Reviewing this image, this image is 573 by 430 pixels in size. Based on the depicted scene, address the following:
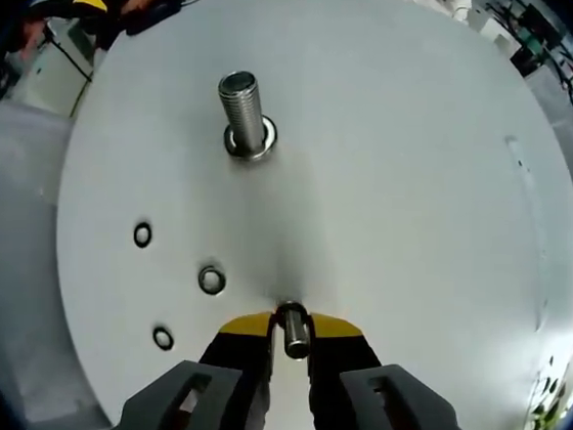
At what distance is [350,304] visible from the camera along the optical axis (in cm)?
12.6

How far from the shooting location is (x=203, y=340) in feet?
0.389

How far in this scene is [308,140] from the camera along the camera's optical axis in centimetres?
15.0

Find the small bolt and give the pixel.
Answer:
(295, 333)

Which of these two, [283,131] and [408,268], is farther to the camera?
[283,131]

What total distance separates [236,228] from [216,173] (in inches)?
1.66

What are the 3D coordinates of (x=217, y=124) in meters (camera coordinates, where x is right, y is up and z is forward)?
(-0.053, 0.071, 0.153)

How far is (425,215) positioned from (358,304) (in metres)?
0.082

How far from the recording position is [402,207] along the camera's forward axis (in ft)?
0.460

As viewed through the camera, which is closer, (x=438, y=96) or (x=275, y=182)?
(x=275, y=182)

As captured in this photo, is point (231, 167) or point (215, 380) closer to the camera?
point (215, 380)

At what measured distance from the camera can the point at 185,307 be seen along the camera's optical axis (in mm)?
123

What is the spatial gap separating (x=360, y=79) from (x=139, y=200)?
218 millimetres

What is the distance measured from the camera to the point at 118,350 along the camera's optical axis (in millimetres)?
111

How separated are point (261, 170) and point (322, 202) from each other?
4.6cm

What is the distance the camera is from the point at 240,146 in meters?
0.128

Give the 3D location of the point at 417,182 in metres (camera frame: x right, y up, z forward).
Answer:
(0.101, 0.025, 0.145)

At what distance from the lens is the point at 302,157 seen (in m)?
0.147
